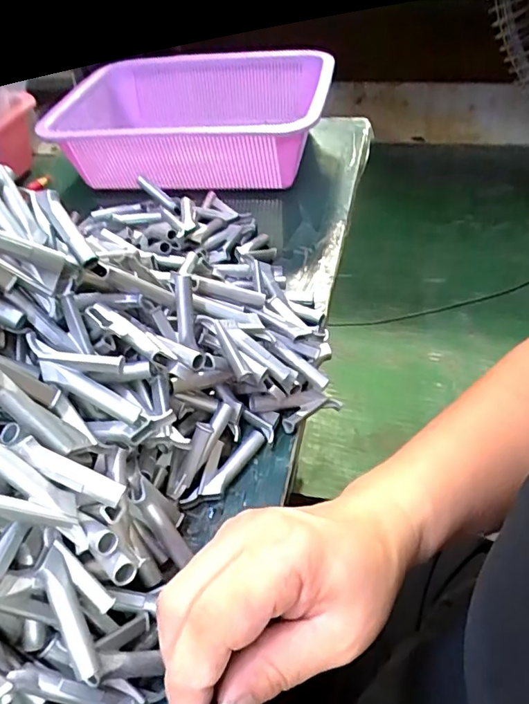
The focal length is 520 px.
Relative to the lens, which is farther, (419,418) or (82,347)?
(419,418)

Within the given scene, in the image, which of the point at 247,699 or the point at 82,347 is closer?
the point at 247,699

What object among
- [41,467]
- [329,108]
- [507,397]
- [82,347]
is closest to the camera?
[41,467]

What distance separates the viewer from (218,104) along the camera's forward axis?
66.8cm

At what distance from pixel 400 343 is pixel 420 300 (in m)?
0.192

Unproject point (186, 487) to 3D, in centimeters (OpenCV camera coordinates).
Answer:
(-4.6, 8.1, 30.9)

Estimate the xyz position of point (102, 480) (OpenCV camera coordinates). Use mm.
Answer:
(-70, 56, 224)

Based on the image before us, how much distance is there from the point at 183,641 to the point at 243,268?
29.3 centimetres

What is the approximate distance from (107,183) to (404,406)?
0.872 metres

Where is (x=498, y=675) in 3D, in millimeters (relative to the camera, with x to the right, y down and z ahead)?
(74, 102, 163)

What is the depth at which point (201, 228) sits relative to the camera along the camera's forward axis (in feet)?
1.567

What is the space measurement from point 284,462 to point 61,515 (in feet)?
0.489

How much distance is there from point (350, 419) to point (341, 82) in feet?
3.548

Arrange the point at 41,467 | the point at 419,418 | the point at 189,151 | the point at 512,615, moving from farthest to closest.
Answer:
the point at 419,418 > the point at 189,151 > the point at 41,467 > the point at 512,615

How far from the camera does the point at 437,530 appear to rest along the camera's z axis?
0.240 metres

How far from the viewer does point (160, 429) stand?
0.267 metres

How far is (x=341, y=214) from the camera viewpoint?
0.512 metres

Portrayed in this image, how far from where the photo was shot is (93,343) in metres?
0.275

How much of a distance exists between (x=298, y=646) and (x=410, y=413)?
105.5 cm

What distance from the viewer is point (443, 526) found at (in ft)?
0.790

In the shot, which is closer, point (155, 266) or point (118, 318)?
point (118, 318)

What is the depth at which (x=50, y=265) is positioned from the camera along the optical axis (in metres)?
0.257

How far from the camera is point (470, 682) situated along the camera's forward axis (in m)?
0.174
